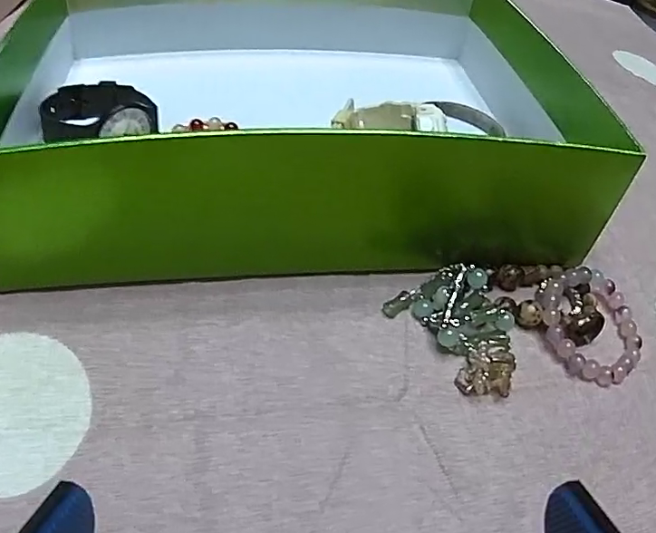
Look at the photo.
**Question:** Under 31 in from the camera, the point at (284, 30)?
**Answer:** yes

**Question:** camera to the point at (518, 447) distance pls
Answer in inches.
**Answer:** 7.5 in

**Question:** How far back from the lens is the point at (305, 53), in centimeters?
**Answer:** 35.9 cm

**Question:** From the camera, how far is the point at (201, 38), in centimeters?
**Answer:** 34.1 cm

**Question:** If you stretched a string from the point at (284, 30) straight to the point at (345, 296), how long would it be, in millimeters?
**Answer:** 211 mm

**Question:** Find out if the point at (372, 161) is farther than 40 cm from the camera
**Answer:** no

